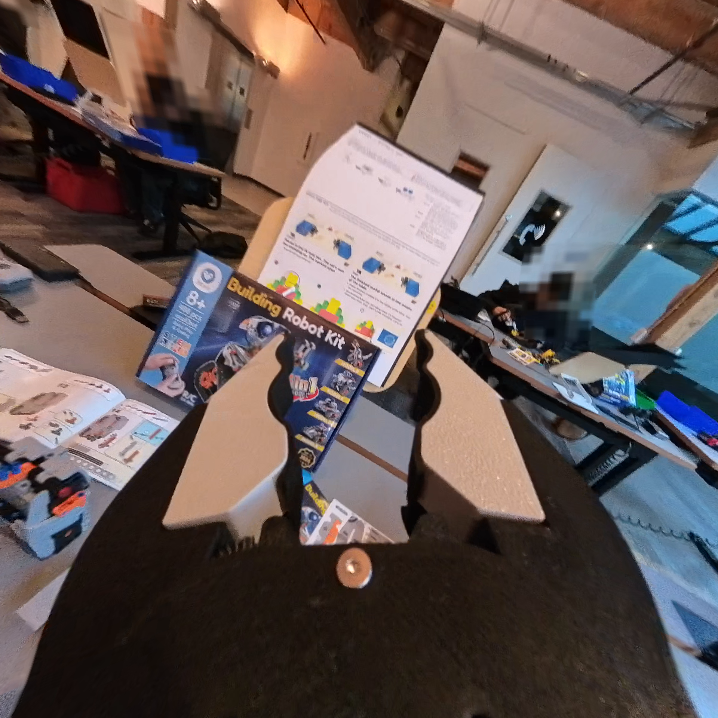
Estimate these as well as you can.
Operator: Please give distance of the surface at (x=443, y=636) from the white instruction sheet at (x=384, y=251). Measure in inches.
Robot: About 20.4 inches.
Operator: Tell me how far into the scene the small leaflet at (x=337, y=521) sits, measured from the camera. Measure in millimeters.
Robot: About 449 millimeters.
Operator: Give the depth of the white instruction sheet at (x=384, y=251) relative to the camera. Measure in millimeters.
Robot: About 512 millimeters.
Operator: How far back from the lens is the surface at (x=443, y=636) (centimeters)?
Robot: About 4.3 centimeters.
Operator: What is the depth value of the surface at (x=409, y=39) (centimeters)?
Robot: About 486.0 centimeters.
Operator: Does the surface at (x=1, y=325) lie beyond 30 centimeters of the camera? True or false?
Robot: True.
